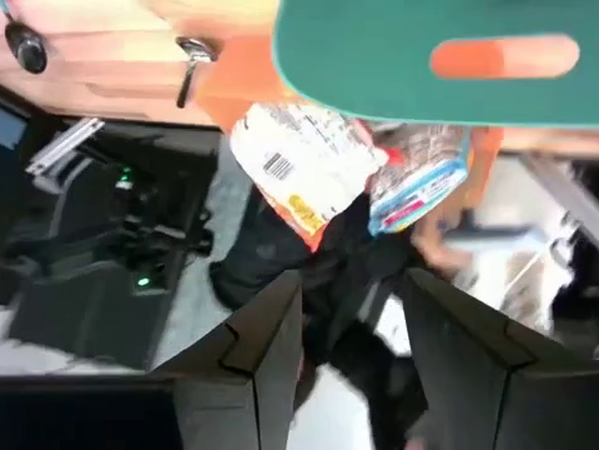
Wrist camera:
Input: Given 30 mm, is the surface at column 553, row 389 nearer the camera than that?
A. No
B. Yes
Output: A. No
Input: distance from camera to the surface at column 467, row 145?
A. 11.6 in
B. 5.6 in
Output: A. 11.6 in
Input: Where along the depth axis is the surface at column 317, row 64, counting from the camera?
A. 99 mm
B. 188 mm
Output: B. 188 mm
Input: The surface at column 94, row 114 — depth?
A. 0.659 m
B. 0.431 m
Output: A. 0.659 m
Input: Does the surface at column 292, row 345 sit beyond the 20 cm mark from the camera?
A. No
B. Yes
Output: A. No
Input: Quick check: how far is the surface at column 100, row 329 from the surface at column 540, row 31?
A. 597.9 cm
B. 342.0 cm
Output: B. 342.0 cm
